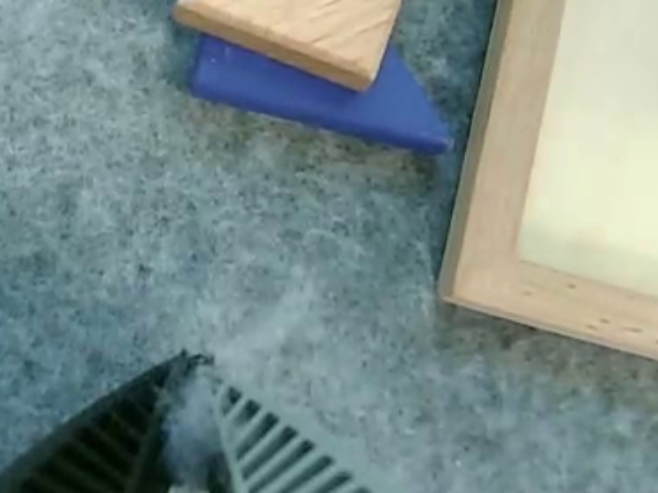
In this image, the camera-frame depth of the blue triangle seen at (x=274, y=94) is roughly 14 cm.
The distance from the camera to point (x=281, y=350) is 14 cm.
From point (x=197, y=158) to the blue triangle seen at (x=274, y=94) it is 2 cm.
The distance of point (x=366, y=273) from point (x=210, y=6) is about 5 cm.
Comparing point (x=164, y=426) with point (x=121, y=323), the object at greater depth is point (x=121, y=323).
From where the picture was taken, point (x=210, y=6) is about 13 cm away.
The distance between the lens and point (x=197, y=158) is 14 cm.
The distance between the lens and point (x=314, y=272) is 14 cm.
